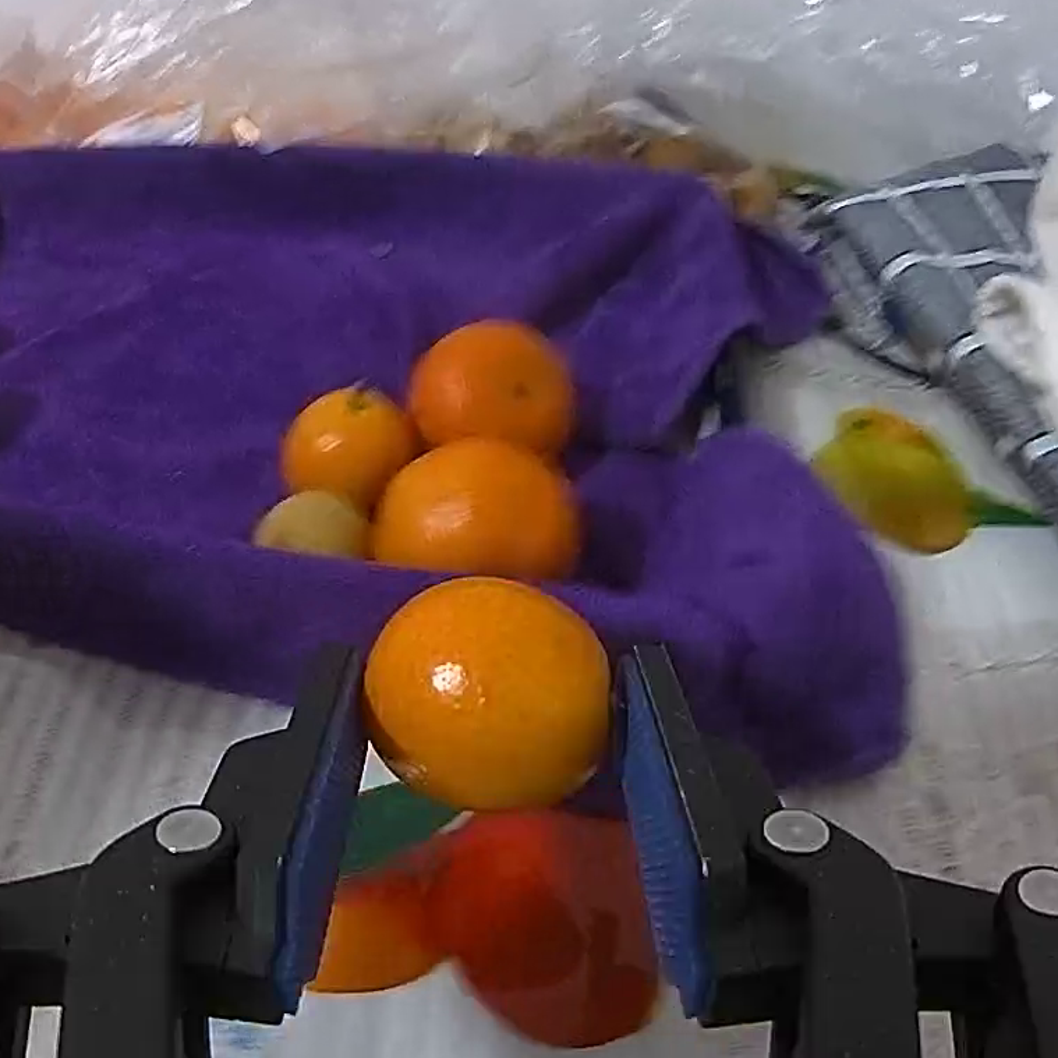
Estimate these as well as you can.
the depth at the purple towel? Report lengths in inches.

11

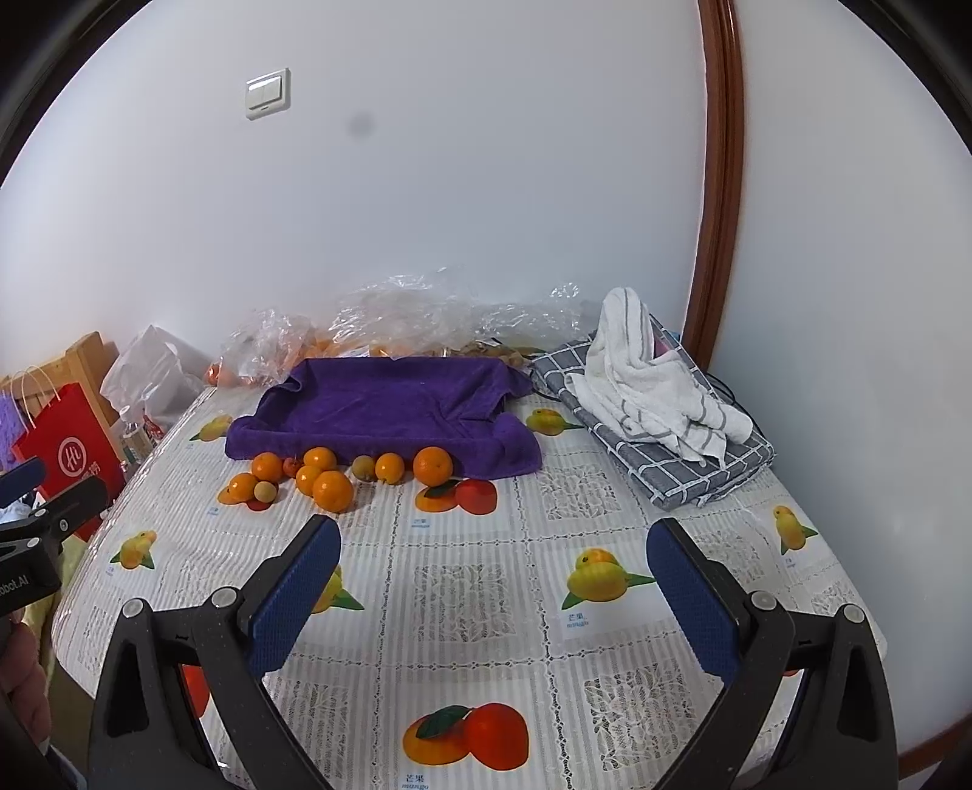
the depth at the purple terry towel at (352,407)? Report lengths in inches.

20

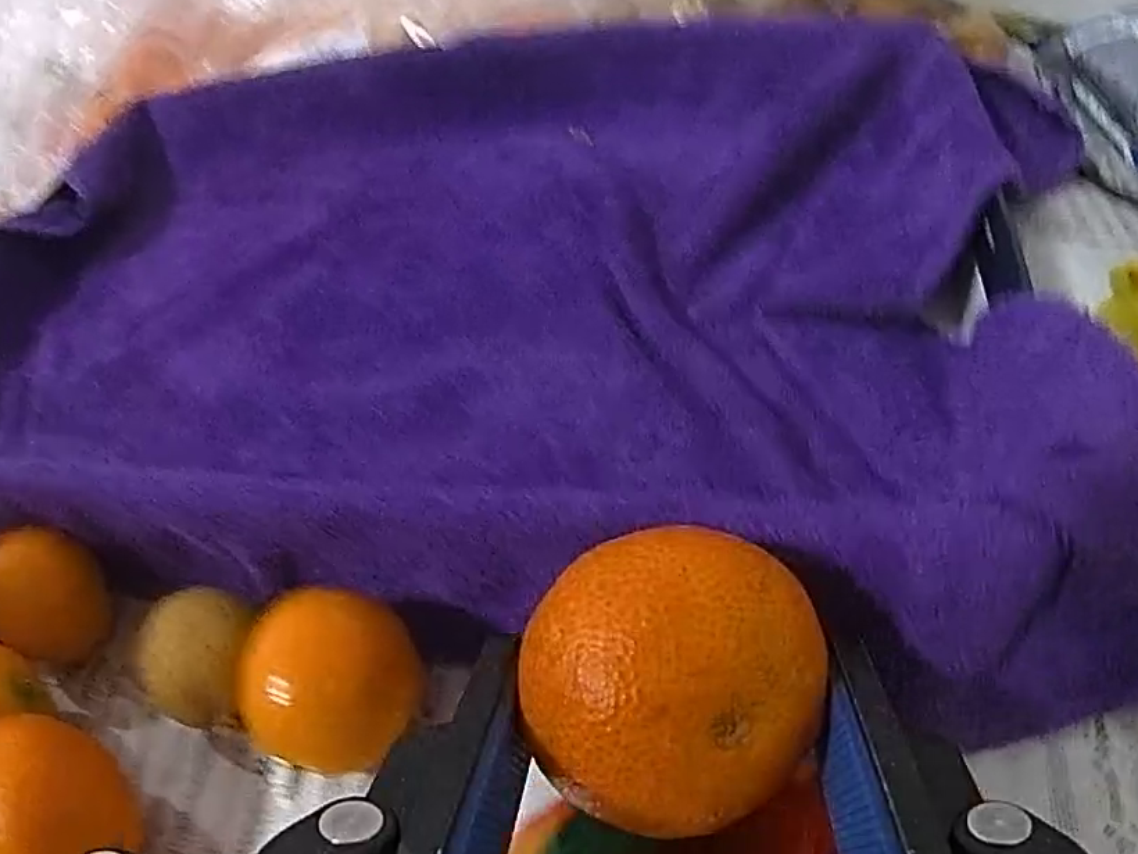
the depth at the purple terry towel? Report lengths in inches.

8

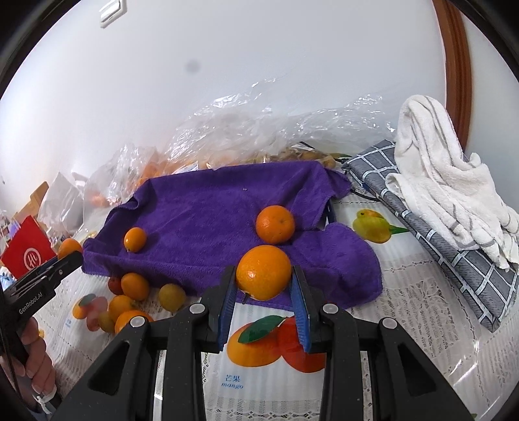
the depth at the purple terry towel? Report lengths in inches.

11

